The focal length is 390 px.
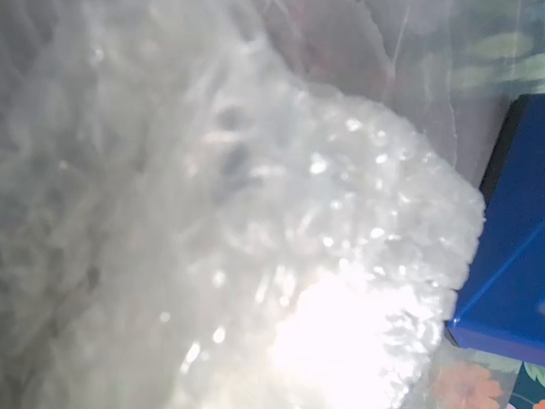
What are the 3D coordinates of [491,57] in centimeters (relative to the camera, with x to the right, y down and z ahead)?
(11.4, -7.3, 26.1)

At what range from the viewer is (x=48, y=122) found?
6.5 cm

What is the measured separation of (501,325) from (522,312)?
0.012 meters

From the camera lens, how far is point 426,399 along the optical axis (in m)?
0.293

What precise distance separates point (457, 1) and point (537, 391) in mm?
663

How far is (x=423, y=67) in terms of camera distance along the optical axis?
0.189 metres

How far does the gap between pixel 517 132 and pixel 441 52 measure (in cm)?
12.8

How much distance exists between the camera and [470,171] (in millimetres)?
268

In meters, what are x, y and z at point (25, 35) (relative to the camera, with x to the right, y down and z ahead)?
(-0.041, -0.027, 0.060)

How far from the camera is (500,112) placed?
0.291 meters

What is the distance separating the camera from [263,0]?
4.14 inches

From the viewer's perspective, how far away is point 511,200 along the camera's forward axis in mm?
283

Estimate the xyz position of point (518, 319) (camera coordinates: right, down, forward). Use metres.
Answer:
(0.131, 0.062, 0.253)

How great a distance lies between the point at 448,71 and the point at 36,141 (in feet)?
0.641

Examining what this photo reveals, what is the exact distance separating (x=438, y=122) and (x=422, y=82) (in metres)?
0.030

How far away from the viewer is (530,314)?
0.252 metres

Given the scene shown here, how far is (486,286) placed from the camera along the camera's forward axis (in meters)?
0.266

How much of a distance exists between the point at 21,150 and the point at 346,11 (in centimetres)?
10.9
